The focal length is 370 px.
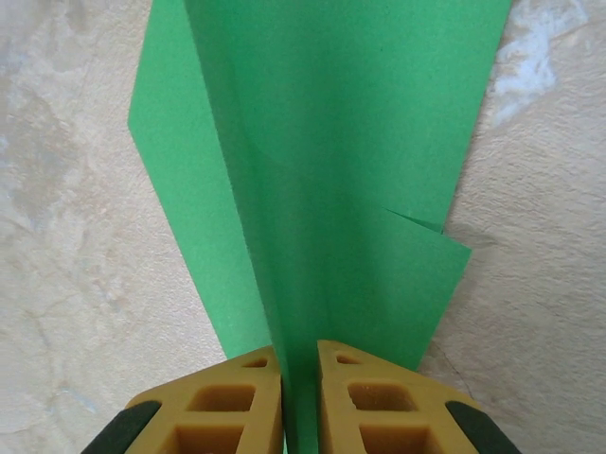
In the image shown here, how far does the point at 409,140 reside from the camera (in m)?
0.084

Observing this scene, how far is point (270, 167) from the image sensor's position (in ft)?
0.326

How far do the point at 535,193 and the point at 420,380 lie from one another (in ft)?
0.145

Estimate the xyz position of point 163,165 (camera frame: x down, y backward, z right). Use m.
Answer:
(-0.018, -0.114, -0.042)

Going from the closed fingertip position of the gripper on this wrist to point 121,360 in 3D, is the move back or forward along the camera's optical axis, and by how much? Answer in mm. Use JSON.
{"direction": "forward", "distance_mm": 31}

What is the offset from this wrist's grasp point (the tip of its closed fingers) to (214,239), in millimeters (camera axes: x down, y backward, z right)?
(-30, -13, -25)

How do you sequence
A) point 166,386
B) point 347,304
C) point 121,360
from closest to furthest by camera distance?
1. point 166,386
2. point 347,304
3. point 121,360

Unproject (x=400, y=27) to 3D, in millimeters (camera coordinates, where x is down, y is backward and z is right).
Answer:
(-44, -83, 22)

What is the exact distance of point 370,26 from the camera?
0.085m

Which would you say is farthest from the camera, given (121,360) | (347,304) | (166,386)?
(121,360)

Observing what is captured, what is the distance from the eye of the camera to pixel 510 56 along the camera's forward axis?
0.077 m

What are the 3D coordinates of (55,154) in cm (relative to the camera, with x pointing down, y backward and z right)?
(-2.6, -13.6, -9.0)

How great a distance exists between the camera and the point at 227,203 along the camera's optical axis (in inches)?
4.13

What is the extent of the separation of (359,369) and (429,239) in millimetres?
32

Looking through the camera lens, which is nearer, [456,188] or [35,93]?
[456,188]

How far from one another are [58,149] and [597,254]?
0.163 m

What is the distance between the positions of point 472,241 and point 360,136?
0.035m

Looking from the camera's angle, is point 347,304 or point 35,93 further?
point 35,93

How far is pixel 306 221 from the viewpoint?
96 millimetres

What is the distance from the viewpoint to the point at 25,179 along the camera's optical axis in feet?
0.472

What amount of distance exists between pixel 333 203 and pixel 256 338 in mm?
43

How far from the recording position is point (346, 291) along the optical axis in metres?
0.091

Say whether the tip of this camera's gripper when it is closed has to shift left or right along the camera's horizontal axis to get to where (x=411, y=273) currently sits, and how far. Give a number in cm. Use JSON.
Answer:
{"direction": "right", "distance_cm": 2.5}

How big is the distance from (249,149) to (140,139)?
0.041 m

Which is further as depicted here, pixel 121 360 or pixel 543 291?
pixel 121 360

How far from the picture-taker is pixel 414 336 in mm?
85

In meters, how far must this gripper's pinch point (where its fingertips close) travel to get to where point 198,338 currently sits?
0.036
